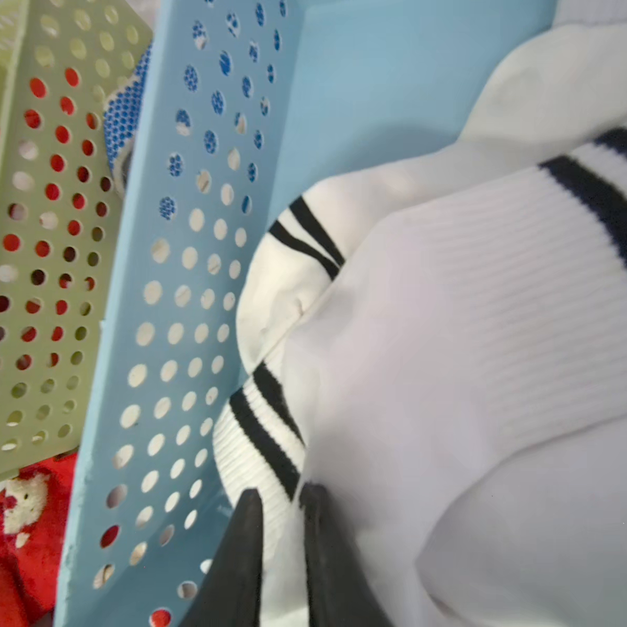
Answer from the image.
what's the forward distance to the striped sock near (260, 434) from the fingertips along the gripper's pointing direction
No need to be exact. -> Approx. 5 centimetres
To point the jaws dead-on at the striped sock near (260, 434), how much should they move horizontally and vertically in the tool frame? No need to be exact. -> 1 centimetre to the left, 2 centimetres down
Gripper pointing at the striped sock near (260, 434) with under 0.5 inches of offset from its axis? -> No
